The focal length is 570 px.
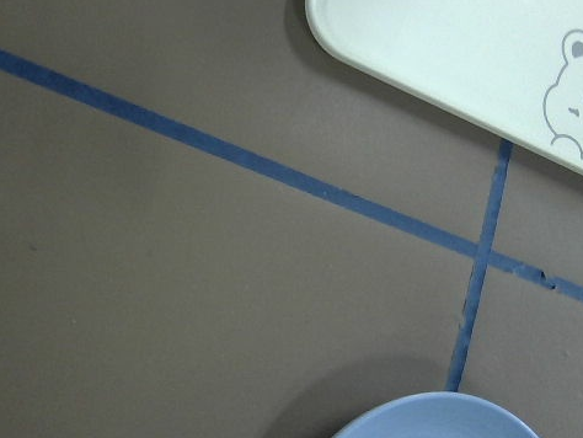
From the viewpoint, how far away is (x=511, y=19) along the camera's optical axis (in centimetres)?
39.3

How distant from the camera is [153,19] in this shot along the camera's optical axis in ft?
1.004

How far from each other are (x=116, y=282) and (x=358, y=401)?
0.153m

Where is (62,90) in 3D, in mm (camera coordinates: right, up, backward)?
(-118, 66, -287)

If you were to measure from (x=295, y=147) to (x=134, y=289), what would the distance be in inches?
4.75

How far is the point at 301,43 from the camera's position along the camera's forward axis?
0.337 m

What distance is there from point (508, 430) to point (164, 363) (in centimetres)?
20.5

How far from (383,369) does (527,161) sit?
17.0 centimetres

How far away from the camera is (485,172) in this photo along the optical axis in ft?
1.234

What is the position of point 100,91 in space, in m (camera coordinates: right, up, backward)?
(-0.100, 0.067, -0.293)

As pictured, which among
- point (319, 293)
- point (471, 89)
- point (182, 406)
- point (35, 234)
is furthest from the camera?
point (471, 89)

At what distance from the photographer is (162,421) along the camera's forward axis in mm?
293

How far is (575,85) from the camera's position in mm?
408

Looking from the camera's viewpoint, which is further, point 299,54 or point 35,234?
point 299,54

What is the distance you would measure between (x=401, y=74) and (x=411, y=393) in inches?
7.58

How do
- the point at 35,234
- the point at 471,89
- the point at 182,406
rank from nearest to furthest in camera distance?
the point at 35,234 → the point at 182,406 → the point at 471,89

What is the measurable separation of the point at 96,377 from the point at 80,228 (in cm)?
7.5

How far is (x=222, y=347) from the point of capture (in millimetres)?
306

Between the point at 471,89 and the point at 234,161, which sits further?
the point at 471,89

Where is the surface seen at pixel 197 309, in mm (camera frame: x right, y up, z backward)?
(-50, -48, -303)

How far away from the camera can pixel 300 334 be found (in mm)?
323

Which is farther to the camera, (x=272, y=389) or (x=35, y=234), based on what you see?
(x=272, y=389)

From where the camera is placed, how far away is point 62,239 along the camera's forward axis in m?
0.281
